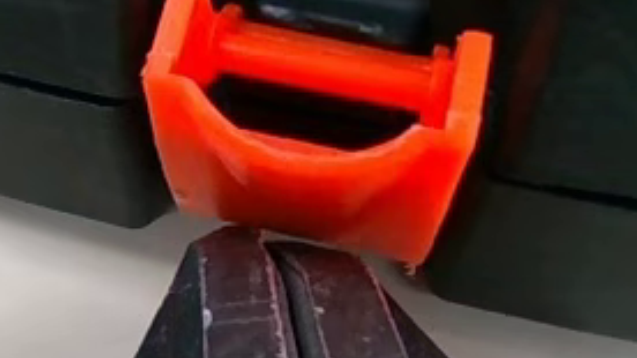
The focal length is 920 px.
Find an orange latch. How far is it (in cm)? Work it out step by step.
Location: (375, 199)
Edges: (147, 92), (471, 152)
Size in the image = sqrt((471 - 147)**2 + (152 - 92)**2) = 330 px
Actual size ~ 2.8 cm
Distance from the camera = focal length * actual size / size in the image = 920 * 2.8 / 330 = 7.8 cm
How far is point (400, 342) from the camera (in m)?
0.072
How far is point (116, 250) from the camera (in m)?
0.111
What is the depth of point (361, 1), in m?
0.083
